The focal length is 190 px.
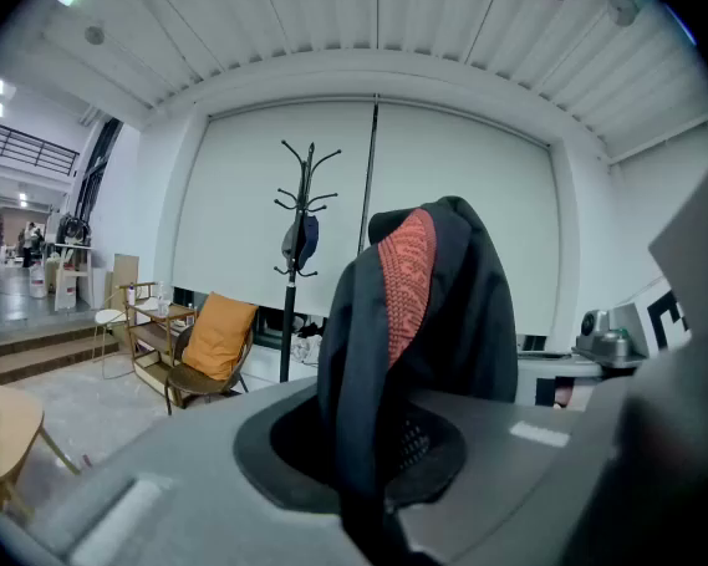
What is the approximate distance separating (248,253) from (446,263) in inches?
59.31

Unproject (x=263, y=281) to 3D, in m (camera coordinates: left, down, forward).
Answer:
(0.676, -0.010, 1.307)

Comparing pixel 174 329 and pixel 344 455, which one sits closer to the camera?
pixel 344 455

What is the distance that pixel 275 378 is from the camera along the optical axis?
1135 millimetres

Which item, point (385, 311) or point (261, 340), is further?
point (261, 340)

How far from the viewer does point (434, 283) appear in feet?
0.330

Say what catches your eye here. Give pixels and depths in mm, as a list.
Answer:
- rack [299, 261]: 858 mm

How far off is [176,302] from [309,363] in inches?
60.54

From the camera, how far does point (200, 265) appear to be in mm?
1345

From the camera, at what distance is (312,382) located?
0.304 feet

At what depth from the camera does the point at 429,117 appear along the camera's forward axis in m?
1.217

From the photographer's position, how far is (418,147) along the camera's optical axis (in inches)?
48.43

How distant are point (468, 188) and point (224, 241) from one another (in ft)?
6.438

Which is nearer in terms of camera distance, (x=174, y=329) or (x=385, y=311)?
(x=385, y=311)

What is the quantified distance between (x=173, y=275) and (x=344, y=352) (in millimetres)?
2156

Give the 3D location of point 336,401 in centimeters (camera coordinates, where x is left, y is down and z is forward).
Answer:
(0.8, 5.7, 8.1)

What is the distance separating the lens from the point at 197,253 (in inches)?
53.04

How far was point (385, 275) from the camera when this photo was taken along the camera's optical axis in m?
0.088
